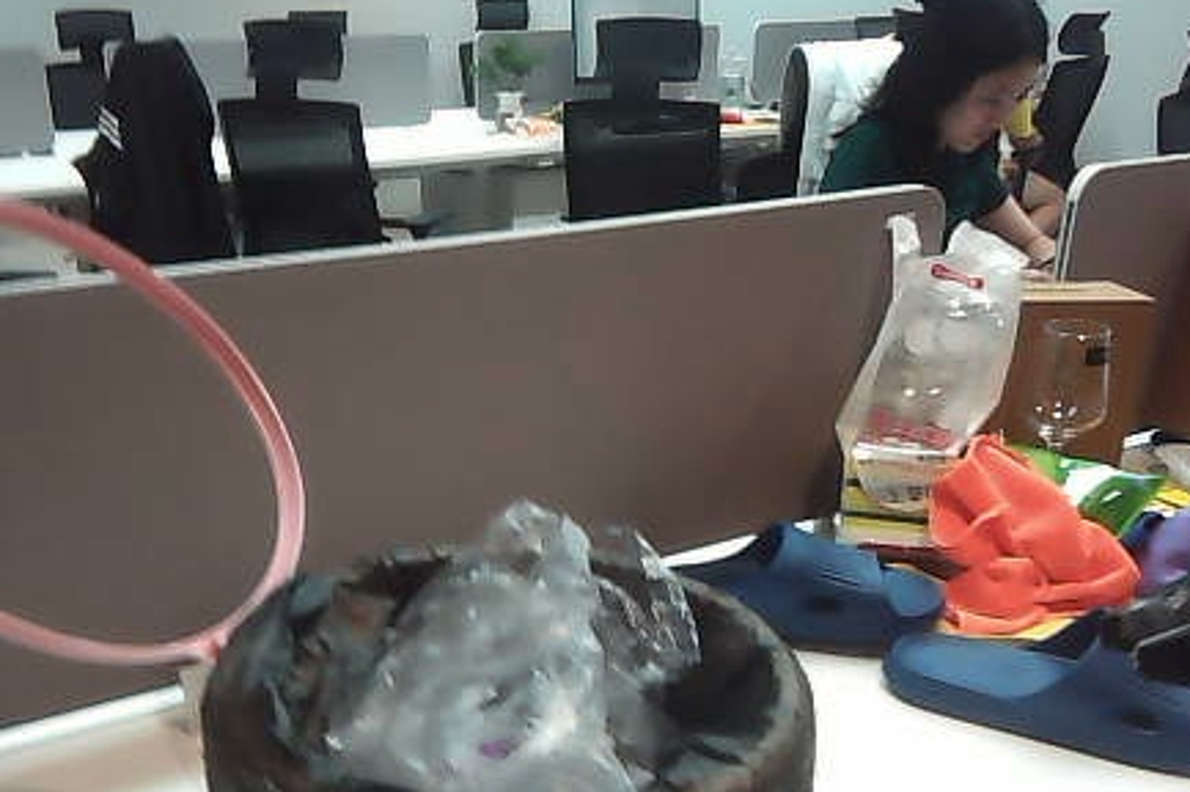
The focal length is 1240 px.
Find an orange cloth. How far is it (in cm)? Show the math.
Position in the image: (1020, 543)
Endpoints: (955, 626), (1067, 501)
Span in the image = √((1067 - 955)² + (626 - 501)²) = 168 px
Actual span ≈ 15.1 cm
Depth = focal length × actual span / span in the image = 1240 × 15.1 / 168 = 111.5 cm
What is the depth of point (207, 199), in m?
3.227
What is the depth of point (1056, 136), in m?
4.669
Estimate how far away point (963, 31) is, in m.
2.016
